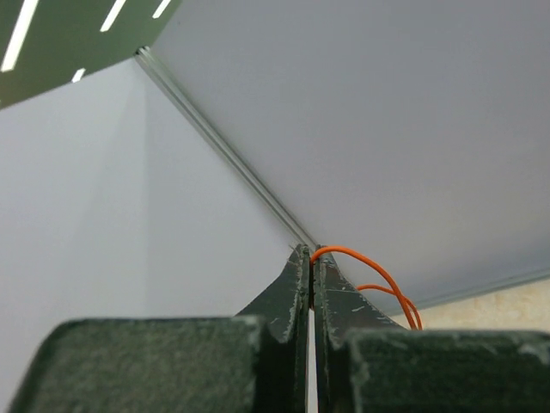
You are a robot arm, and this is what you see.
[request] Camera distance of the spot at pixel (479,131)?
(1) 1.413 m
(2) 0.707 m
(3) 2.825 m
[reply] (2) 0.707 m
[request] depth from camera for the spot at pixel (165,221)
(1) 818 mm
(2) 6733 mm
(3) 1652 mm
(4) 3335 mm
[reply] (1) 818 mm
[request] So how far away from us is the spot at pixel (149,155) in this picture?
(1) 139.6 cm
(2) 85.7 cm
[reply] (2) 85.7 cm
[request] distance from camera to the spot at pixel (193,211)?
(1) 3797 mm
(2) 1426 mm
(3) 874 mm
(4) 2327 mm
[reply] (3) 874 mm
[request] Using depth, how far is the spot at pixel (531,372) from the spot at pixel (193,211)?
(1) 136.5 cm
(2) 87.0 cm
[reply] (2) 87.0 cm
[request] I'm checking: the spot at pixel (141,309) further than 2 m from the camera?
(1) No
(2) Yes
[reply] (1) No
